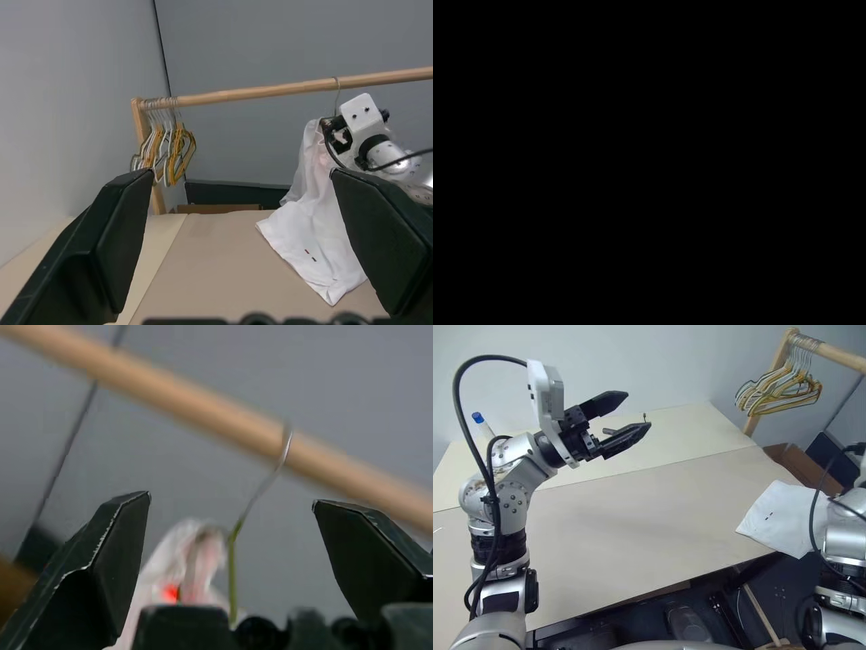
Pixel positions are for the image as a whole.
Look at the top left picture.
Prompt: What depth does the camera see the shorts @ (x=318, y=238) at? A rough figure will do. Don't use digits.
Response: twenty-one inches

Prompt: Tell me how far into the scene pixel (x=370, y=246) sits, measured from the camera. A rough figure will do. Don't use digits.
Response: three inches

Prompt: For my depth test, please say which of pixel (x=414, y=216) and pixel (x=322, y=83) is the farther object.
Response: pixel (x=322, y=83)

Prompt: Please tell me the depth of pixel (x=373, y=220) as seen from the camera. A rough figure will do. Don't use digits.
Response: three inches

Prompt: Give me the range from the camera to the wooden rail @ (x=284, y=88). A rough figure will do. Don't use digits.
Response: twenty-five inches

